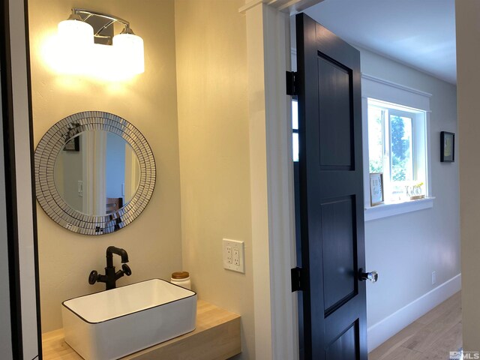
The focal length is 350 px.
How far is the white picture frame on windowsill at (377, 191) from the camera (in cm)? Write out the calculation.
Edges: (376, 172), (377, 205)
Real span ≈ 27.3 cm
Apparent span = √((377 - 376)² + (205 - 172)²) = 33 px
Depth = focal length · real span / apparent span = 350 · 27.3 / 33 = 289.5 cm
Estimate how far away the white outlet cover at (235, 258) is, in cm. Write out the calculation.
Edges: (233, 239), (234, 271)
Real span ≈ 12.9 cm
Apparent span = √((234 - 233)² + (271 - 239)²) = 32 px
Depth = focal length · real span / apparent span = 350 · 12.9 / 32 = 141.1 cm
